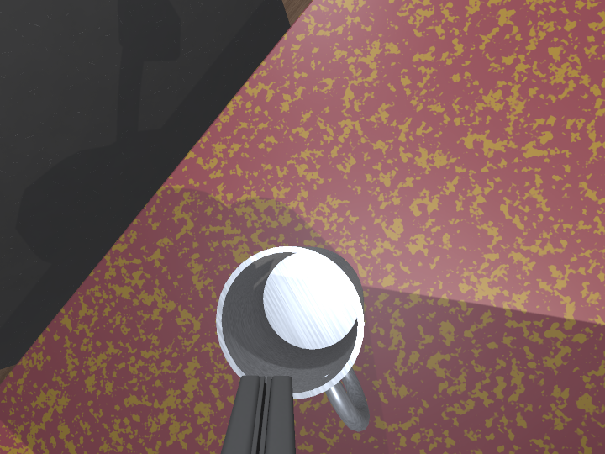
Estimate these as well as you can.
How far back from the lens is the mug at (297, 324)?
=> 10.3 inches.
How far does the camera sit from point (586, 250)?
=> 9.4 inches.
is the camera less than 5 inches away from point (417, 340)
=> No.
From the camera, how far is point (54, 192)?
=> 26.8 inches.
